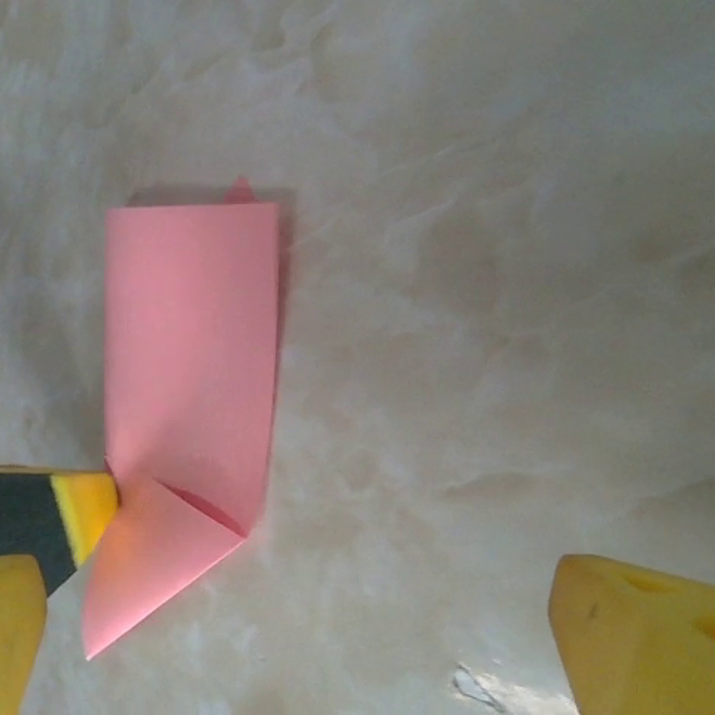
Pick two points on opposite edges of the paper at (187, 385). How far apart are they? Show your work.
Real size ≈ 13.9 cm
Edges: (175, 595), (198, 204)
Apparent size = √((198 - 175)² + (595 - 204)²) = 392 px
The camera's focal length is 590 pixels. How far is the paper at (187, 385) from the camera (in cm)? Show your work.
Depth = focal length × real size / apparent size = 590 × 13.9 / 392 = 20.9 cm
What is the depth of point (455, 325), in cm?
13.7
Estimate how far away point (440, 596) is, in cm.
14.0
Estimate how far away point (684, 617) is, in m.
0.069
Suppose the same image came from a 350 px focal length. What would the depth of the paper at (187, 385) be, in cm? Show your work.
Depth = focal length × real size / apparent size = 350 × 13.9 / 392 = 12.4 cm
